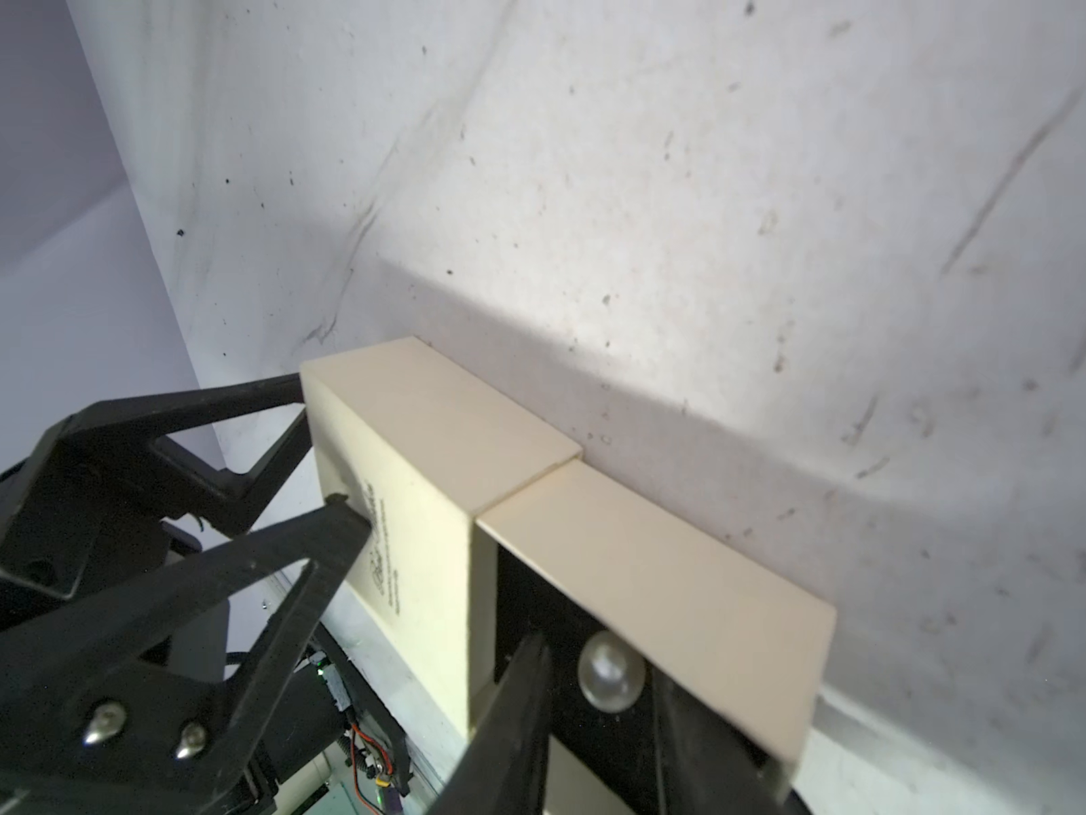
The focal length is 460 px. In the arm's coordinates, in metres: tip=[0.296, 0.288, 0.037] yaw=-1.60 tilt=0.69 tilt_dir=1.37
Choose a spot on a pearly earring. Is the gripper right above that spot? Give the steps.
Pearly earring: at (611, 680)
Where the gripper would land: (601, 660)
Error right in the picture ~ 0.006 m
Error up in the picture ~ 0.003 m
Picture right, in the arm's axes = (cos(yaw), sin(yaw)) = (cos(-1.60), sin(-1.60)) = (-0.029, -1.000)
Picture up, in the arm's axes = (-sin(yaw), cos(yaw)) = (1.000, -0.029)
Move = error right * picture right + error up * picture up = 0.006 * (-0.029, -1.000) + 0.003 * (1.000, -0.029) = (0.003, -0.006) m
Goal = tip + move = (0.296, 0.288) + (0.003, -0.006) = (0.299, 0.282) m
Distance to move = sqrt(0.003**2 + (-0.006)**2) = 0.007 m
Lined up (within 0.02 m)? 0.007 < 0.02, so yes
